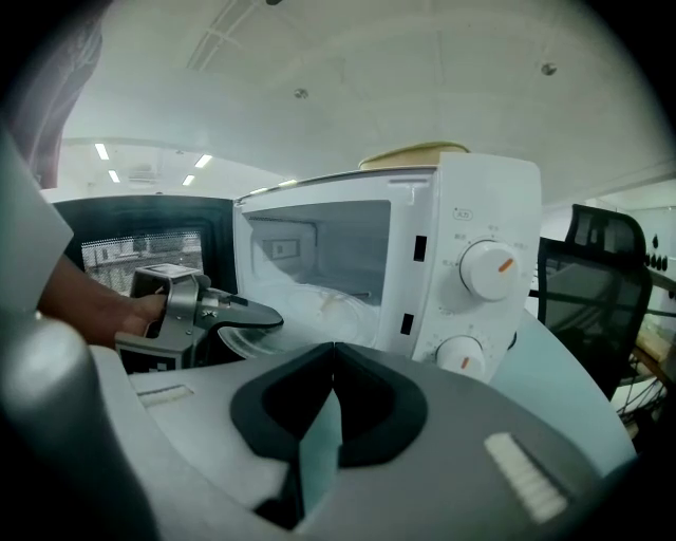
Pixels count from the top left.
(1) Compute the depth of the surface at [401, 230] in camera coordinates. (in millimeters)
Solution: Approximately 152 mm.
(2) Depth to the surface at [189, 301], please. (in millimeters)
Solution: Approximately 135 mm.
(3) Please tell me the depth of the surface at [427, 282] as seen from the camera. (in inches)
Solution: Approximately 5.2 in.
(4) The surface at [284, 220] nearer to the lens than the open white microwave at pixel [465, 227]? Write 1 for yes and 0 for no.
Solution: 0
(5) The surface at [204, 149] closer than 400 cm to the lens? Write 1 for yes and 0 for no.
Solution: 1
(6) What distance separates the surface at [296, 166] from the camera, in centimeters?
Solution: Approximately 315.6 cm.
